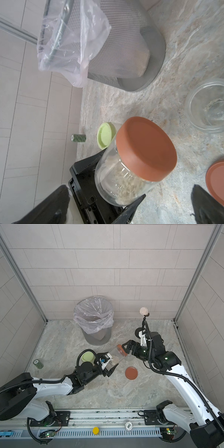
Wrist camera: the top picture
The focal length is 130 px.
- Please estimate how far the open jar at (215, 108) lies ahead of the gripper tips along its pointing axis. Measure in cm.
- About 19.9 centimeters along the axis.
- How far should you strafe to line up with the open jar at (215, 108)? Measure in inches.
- 7.6 inches to the right, approximately.
